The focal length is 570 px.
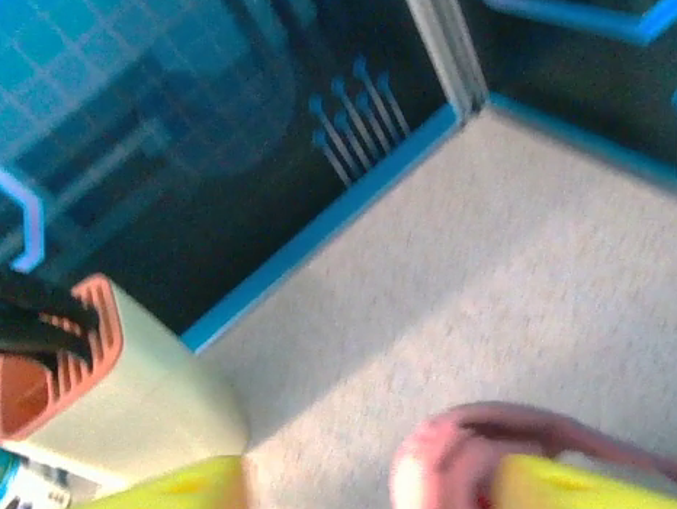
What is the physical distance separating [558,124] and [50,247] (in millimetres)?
599

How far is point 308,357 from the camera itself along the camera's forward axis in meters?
0.634

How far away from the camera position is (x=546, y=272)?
0.557 m

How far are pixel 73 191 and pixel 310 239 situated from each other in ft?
0.953

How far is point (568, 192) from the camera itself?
0.605 meters

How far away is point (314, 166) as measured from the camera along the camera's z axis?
2.456ft

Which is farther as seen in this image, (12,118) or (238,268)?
(238,268)

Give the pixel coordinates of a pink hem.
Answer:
[445, 498]

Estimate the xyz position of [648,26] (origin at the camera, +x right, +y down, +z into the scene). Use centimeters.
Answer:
(26.6, -19.5, 47.8)

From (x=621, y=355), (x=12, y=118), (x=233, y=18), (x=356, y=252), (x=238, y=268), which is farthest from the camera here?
(x=238, y=268)

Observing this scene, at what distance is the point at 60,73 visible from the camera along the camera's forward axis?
1.836 ft

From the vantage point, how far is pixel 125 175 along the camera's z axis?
0.635 meters

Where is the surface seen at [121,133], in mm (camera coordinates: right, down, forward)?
(-228, -127, 612)

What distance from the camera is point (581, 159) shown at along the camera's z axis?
62.5cm

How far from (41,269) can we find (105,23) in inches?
10.65

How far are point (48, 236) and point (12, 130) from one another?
0.386ft

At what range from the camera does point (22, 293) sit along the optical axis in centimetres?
42.2

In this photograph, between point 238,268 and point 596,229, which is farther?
point 238,268
